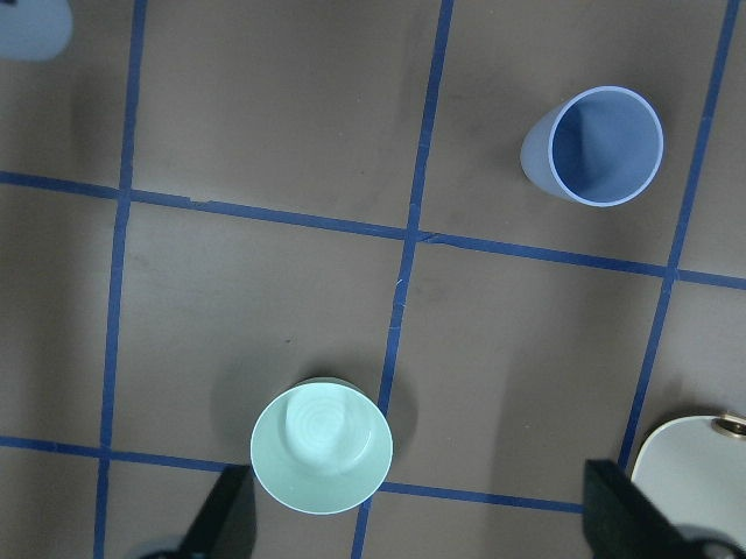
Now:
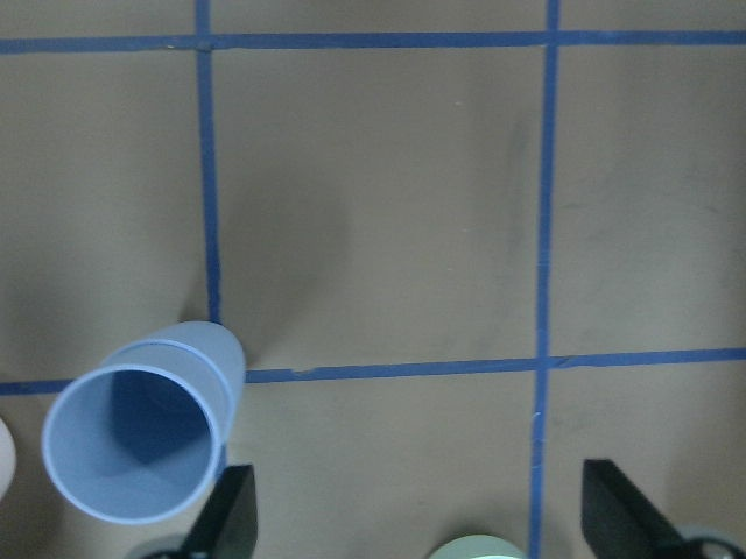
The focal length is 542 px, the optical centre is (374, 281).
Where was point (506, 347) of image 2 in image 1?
[381, 214]
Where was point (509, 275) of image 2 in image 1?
[393, 149]
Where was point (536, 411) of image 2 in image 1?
[400, 278]
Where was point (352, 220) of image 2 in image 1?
[261, 74]
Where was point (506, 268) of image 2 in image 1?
[391, 142]
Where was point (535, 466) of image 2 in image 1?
[393, 327]
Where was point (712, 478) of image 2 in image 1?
[549, 368]
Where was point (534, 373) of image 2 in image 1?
[403, 242]
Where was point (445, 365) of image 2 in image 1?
[326, 220]
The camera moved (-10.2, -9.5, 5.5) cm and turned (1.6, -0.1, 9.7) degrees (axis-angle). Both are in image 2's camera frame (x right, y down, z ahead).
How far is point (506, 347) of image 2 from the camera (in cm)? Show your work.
Match in image 1: (381, 214)
Lens distortion: small
Without the rotation = (381, 214) rotated by (-1.6, 0.1, -9.7) degrees = (372, 229)
Parallax in x = 372 - 506 = -134 px
Pixels from centre = 372 - 374 = -2 px
Depth = (focal length · move right - pixels from centre · move ahead) / parallax = (542 · (-10.2) - (-2) · 5.5) / (-134) = (-5528.4 - (-11)) / (-134) = -5517.4 / (-134) = 41.2 cm
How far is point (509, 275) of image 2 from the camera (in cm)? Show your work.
Match in image 1: (393, 149)
Lens distortion: small
Without the rotation = (393, 149) rotated by (-1.6, 0.1, -9.7) degrees = (373, 163)
Parallax in x = 373 - 509 = -136 px
Pixels from centre = 373 - 374 = -1 px
Depth = (focal length · move right - pixels from centre · move ahead) / parallax = (542 · (-10.2) - (-1) · 5.5) / (-136) = (-5528.4 - (-5.5)) / (-136) = -5522.9 / (-136) = 40.6 cm
